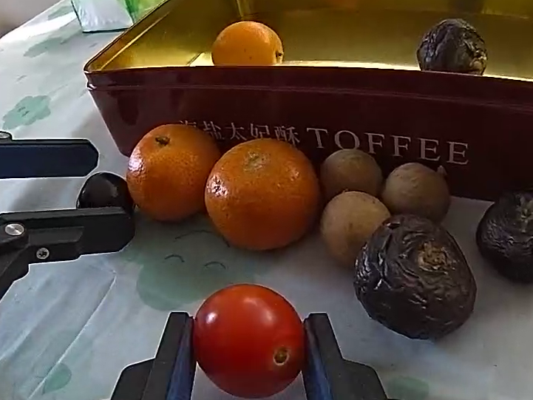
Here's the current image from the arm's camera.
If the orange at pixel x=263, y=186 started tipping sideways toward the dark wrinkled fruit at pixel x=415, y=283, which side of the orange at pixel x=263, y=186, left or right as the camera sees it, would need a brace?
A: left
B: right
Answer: B
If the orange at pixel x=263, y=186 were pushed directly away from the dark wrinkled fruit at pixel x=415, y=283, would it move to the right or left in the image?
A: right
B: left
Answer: B
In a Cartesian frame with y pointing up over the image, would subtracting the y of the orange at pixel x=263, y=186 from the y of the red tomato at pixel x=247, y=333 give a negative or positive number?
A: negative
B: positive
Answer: A
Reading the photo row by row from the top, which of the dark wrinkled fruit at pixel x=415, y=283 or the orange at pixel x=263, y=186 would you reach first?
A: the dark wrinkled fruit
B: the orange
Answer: B
